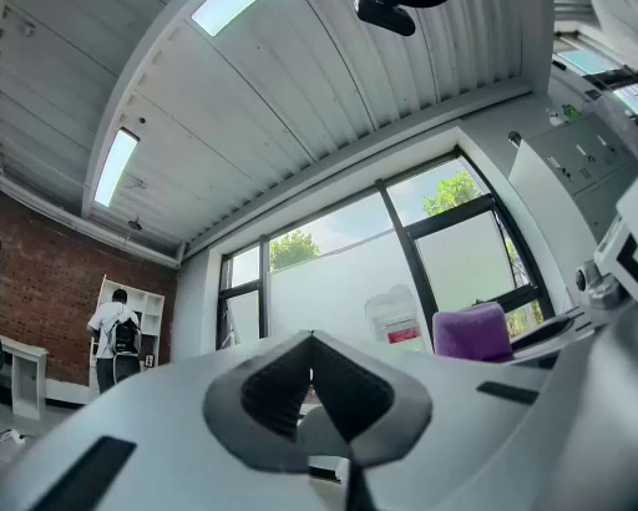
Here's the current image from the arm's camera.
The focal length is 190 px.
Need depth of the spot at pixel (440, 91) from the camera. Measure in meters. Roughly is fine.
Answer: 1.2
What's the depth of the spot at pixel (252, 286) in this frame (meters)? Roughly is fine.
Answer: 2.4
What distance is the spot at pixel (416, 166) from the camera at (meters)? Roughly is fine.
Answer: 1.7
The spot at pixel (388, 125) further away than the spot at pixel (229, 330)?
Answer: No.
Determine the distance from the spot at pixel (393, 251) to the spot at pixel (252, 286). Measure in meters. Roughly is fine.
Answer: 1.8
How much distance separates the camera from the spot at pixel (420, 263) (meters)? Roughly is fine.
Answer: 1.4
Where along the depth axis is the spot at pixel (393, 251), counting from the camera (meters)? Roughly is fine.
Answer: 1.7
